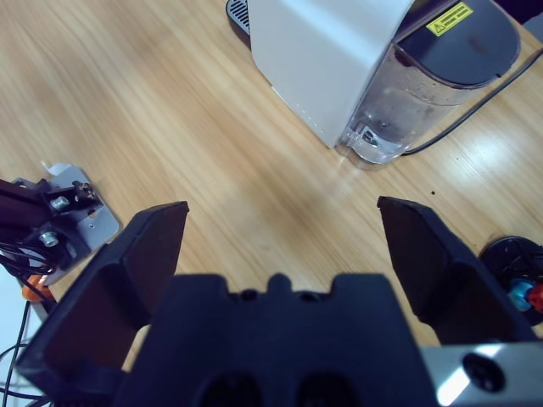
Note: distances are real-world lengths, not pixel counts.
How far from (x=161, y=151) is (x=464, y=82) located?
32.4 cm

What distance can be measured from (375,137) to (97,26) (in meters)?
0.436

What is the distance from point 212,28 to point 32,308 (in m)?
0.440

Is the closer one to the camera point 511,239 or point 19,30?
point 511,239

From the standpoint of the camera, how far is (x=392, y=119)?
23.5 cm

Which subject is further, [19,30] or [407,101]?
[19,30]

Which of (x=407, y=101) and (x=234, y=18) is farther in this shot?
(x=234, y=18)

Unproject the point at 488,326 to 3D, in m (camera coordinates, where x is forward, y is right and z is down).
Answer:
(0.063, 0.053, 0.028)

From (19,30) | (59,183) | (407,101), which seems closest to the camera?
(407,101)

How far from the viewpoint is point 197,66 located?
358 mm

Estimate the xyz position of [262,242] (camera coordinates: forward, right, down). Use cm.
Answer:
(31.2, -2.0, 3.4)

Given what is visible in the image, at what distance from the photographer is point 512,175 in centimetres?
34.4

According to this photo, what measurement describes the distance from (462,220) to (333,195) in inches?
6.82

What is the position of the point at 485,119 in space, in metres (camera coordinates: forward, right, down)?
(0.359, 0.300, -0.140)

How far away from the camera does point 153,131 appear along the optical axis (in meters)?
0.336

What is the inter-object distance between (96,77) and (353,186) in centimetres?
38.9

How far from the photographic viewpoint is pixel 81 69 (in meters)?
0.351

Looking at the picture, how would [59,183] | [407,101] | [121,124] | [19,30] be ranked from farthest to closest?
[19,30], [121,124], [59,183], [407,101]

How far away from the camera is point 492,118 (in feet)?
1.181

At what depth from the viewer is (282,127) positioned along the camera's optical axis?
0.344m

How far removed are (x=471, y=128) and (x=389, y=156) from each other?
6.58 inches

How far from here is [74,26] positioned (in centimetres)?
36.6

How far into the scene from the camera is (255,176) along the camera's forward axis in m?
0.329
